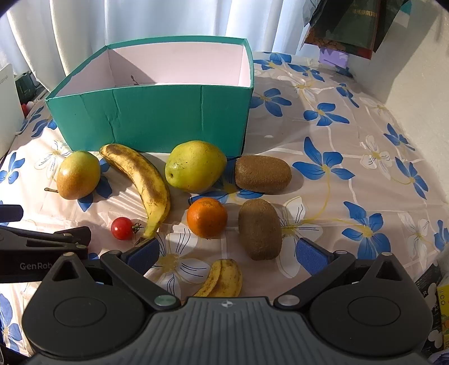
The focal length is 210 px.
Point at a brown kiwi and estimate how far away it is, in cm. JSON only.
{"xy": [259, 225], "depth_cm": 20.4}
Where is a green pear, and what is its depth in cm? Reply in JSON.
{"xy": [195, 164], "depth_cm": 20.8}
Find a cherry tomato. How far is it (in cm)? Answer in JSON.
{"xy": [122, 226], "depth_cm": 20.1}
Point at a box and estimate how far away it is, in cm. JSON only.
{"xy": [150, 94], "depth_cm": 19.9}
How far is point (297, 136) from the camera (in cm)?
32.1
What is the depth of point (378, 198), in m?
0.271
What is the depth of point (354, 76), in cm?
52.3
